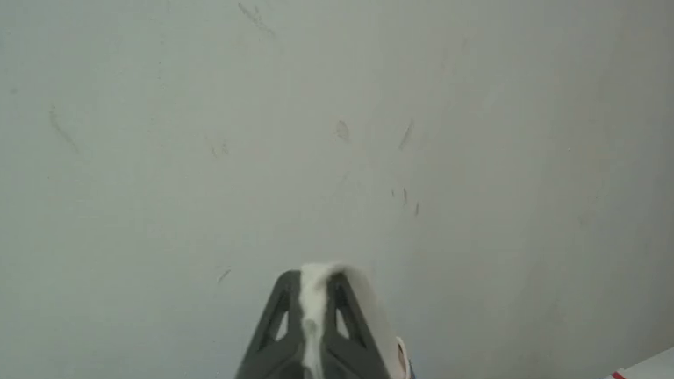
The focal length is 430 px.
Along the viewing direction, how far away is the pale scuffed wall @ 118,91? Answer: 0.285 metres
Please report the distance between the lens and point 38,113. Answer: 0.270 metres
How far are point 389,241 and point 332,229 from each other? Answer: 0.061 metres
Give an estimate of the distance between the pale scuffed wall @ 118,91 and point 38,113. Answer: 0.050 metres
Tell me the distance between the camera and point 332,229. Answer: 0.379 metres
depth of point 406,202 Answer: 0.402 metres
Estimate depth: point 331,242. Answer: 0.382 metres
Does point 218,292 appear deeper in the image than point 389,241? Answer: no
